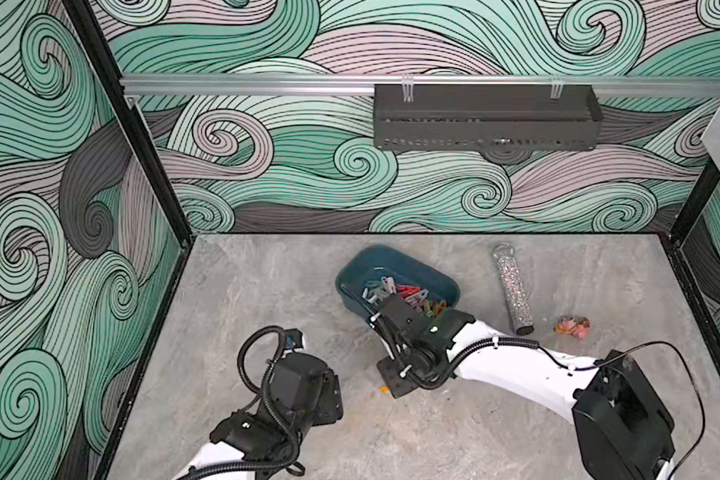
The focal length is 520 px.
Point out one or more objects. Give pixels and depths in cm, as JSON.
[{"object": "rhinestone silver microphone", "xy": [504, 253], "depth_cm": 114.4}, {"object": "teal storage box", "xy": [360, 266], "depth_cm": 110.4}, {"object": "pink strawberry bear toy", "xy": [579, 326], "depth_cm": 102.3}]
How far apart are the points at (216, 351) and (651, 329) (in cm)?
88.0
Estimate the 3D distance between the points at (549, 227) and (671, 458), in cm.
76.7
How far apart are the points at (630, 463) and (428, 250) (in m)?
0.77
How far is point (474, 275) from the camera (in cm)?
115.8
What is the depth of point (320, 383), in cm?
67.1
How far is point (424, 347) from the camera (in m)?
0.67
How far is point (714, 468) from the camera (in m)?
0.88
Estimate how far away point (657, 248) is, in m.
1.21
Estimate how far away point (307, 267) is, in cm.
117.8
